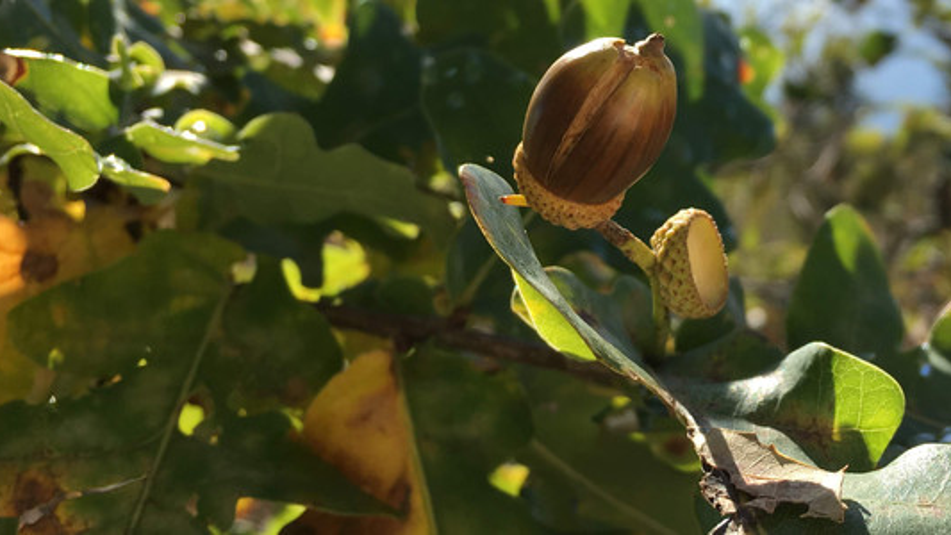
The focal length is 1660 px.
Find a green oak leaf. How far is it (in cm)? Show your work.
Position in the image: (309, 182)
Edge pixels: (198, 168), (445, 204)
Apparent size = √((445 - 198)² + (204 - 168)²) = 250 px
True size ≈ 4.2 cm
Distance from the camera = focal length × true size / apparent size = 1660 × 4.2 / 250 = 27.9 cm
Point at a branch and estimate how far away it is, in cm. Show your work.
Position in the image: (463, 339)
Edge pixels: (316, 307), (620, 378)
Apparent size = √((620 - 316)² + (378 - 307)²) = 312 px
True size ≈ 5.3 cm
Distance from the camera = focal length × true size / apparent size = 1660 × 5.3 / 312 = 28.2 cm
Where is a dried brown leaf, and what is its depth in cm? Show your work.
Position in the image: (773, 475)
Edge pixels: (705, 444), (844, 507)
Apparent size = √((844 - 705)² + (507 - 444)²) = 153 px
True size ≈ 1.9 cm
Distance from the camera = focal length × true size / apparent size = 1660 × 1.9 / 153 = 20.6 cm
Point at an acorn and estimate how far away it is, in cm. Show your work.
Position in the image: (595, 129)
Edge pixels: (543, 216), (652, 34)
Apparent size = √((652 - 543)² + (216 - 34)²) = 212 px
True size ≈ 2.7 cm
Distance from the camera = focal length × true size / apparent size = 1660 × 2.7 / 212 = 21.1 cm
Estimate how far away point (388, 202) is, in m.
0.28
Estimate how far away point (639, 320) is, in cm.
25.5
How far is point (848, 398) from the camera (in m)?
0.22
